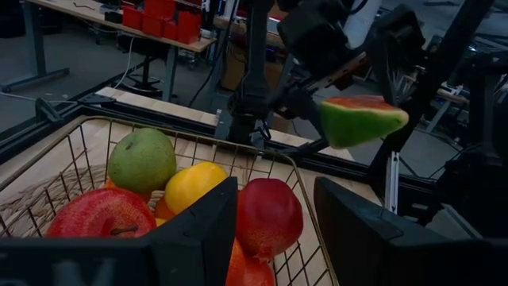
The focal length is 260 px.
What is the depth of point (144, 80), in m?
2.71
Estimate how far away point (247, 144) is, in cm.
62.0
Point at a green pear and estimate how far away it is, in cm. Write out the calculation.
Pixel: (141, 164)
Edges: (109, 160), (175, 160)
Apparent span = 175 - 109 = 66 px
Physical span ≈ 7.2 cm
Depth = focal length * physical span / apparent span = 260 * 7.2 / 66 = 28.4 cm
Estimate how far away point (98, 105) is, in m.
0.60
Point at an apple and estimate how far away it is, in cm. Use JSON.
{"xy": [108, 213], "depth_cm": 19.6}
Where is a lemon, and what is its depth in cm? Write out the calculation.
Pixel: (193, 182)
Edges: (166, 202), (216, 164)
Apparent span = sqrt((216 - 166)^2 + (202 - 164)^2) = 63 px
Physical span ≈ 6.9 cm
Depth = focal length * physical span / apparent span = 260 * 6.9 / 63 = 28.5 cm
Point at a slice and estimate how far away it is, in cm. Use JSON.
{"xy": [360, 118], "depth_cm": 20.5}
